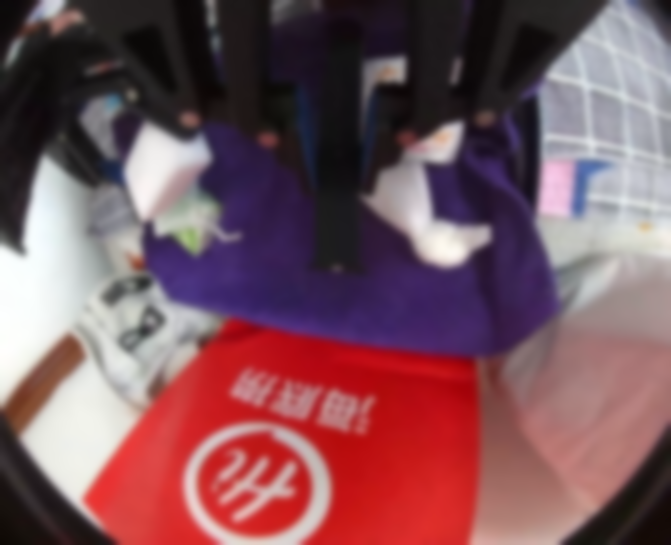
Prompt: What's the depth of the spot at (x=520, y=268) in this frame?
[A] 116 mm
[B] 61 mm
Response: [A] 116 mm

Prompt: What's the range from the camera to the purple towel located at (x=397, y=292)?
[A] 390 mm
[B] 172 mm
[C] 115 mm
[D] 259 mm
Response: [B] 172 mm

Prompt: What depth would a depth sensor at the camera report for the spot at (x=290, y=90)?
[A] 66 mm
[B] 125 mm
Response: [A] 66 mm

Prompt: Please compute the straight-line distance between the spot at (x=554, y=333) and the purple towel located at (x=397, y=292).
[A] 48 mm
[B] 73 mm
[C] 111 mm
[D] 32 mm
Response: [C] 111 mm

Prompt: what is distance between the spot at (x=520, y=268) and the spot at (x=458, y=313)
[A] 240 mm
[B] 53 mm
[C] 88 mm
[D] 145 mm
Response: [B] 53 mm

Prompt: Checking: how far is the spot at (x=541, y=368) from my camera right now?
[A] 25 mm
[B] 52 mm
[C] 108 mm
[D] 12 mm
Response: [C] 108 mm

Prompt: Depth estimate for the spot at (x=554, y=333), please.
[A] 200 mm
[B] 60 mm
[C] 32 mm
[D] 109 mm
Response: [D] 109 mm

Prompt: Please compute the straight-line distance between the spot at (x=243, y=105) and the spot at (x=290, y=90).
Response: 15 mm

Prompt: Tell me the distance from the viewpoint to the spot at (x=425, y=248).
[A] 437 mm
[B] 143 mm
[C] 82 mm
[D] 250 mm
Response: [B] 143 mm

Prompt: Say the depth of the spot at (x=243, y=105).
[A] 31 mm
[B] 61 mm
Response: [B] 61 mm

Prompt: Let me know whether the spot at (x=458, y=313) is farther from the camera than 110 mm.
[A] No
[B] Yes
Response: [B] Yes

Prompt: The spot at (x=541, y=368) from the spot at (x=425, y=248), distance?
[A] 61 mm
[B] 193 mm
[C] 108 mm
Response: [C] 108 mm

